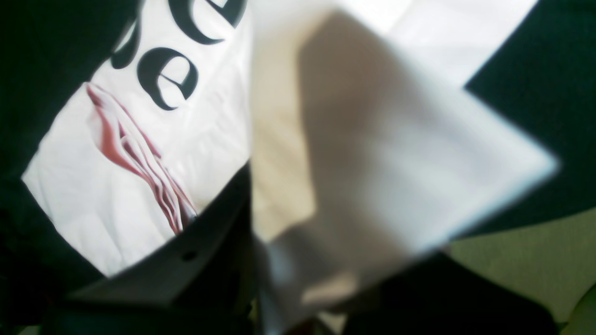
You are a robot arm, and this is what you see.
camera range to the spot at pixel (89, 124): 24 cm.
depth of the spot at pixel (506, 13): 13 cm.
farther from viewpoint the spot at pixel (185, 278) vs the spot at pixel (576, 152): The spot at pixel (576, 152).
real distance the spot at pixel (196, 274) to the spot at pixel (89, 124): 27 cm.
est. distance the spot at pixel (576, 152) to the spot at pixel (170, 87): 28 cm.
